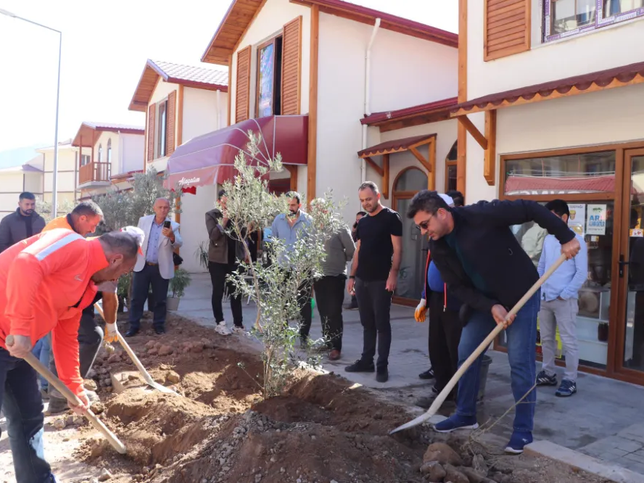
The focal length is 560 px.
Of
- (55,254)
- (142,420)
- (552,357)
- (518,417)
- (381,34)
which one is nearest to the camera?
(55,254)

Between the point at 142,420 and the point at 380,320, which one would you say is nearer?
the point at 142,420

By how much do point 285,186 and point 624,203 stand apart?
8178 mm

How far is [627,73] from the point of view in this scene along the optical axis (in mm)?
5097

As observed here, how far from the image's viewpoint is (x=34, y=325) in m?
2.86

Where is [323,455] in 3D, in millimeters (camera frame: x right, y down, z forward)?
(11, 1262, 3317)

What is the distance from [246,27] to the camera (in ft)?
44.3

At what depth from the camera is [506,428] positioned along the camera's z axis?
4411mm

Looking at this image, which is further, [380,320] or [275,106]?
[275,106]

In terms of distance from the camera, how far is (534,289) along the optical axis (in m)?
3.69

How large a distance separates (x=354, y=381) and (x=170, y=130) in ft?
48.5

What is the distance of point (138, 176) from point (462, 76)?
5957 millimetres

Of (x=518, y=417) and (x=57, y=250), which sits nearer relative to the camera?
(x=57, y=250)

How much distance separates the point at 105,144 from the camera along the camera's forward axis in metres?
29.6

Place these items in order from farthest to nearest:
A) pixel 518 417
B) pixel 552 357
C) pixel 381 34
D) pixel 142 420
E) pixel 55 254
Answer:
pixel 381 34
pixel 552 357
pixel 142 420
pixel 518 417
pixel 55 254

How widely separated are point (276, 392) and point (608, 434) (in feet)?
8.56

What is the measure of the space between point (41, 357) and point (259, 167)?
2871 millimetres

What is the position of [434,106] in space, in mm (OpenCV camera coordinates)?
(1930, -2313, 9608)

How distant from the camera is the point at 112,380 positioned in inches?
228

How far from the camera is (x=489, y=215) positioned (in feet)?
12.8

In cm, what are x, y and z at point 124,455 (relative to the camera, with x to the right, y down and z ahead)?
(-147, 159, 421)

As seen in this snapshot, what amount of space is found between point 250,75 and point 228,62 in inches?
66.2

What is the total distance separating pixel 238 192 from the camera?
5574 millimetres
